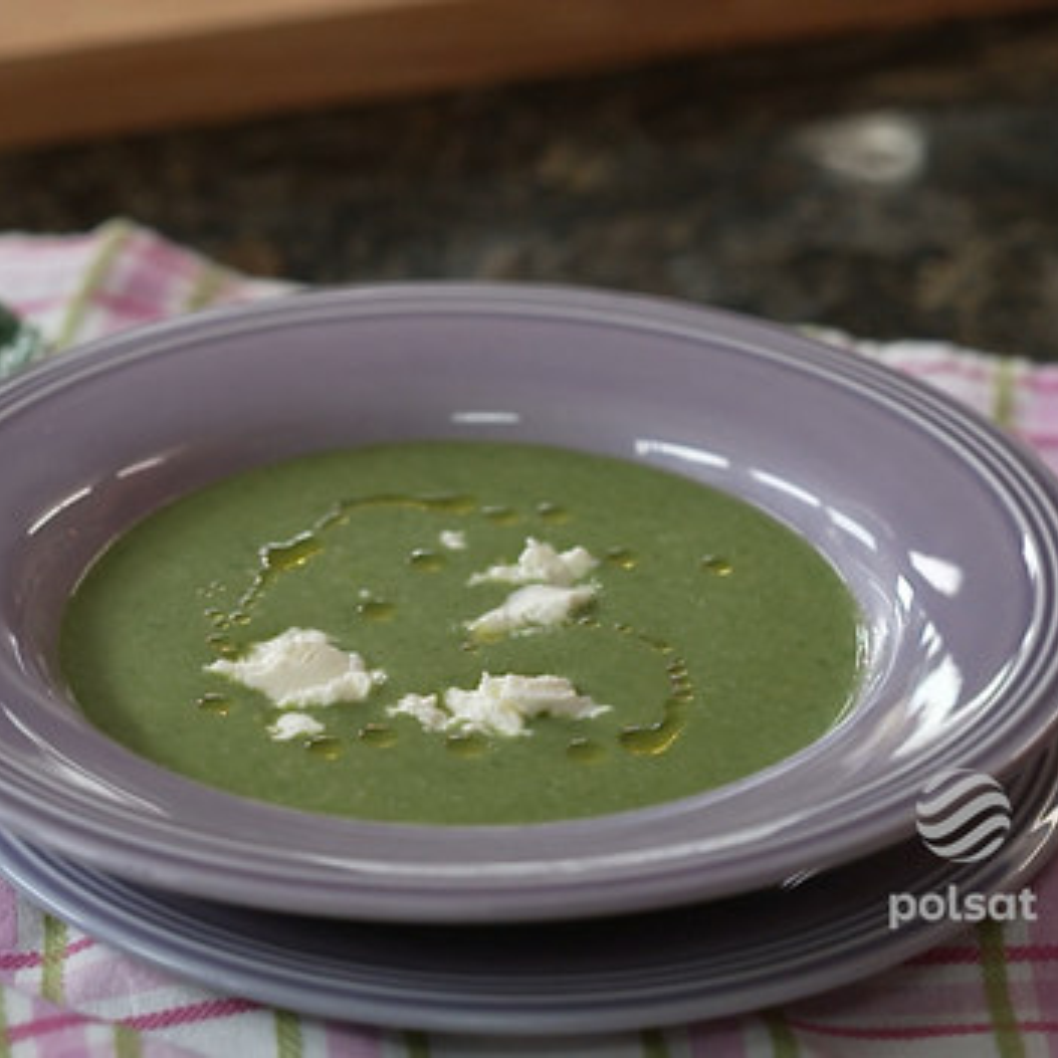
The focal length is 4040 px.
Along the camera's viewing axis, the green soup is 82.8 cm out.
The distance between the lens and the surface at 25,544 is 84.6 cm.
From the camera's viewpoint, the closer of the surface at 920,794 and the surface at 733,532 is the surface at 920,794.
The depth of the surface at 495,661 is 80.5 cm.
distance from the surface at 495,661 to the green soup at 411,601 is roughly 3.0 cm
